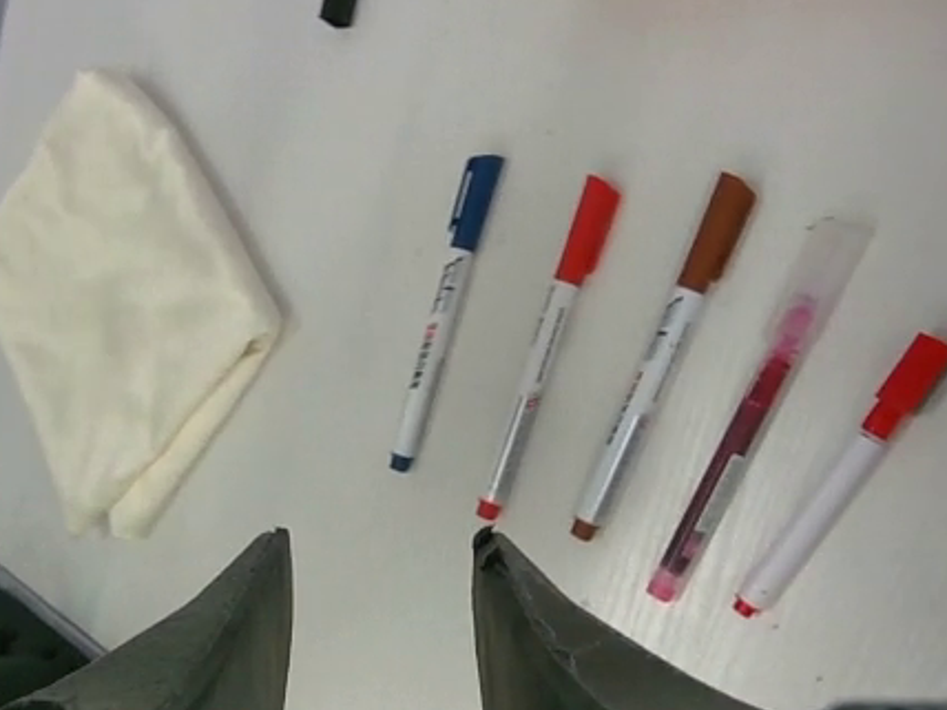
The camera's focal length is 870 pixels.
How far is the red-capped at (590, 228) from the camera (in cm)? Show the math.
Actual size ≈ 4.0 cm
Opposite edges: (572, 284), (606, 182)
Size in pixels = √((606 - 572)² + (284 - 182)²) = 108 px
Distance from the camera = focal length · actual size / size in pixels = 870 · 4.0 / 108 = 32.2 cm
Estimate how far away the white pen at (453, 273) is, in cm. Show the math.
Actual size ≈ 13.8 cm
Opposite edges: (397, 469), (487, 156)
Size in pixels = √((487 - 397)² + (469 - 156)²) = 326 px
Distance from the camera = focal length · actual size / size in pixels = 870 · 13.8 / 326 = 36.8 cm
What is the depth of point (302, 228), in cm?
43.3
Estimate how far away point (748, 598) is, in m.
0.29
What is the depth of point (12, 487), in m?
0.59
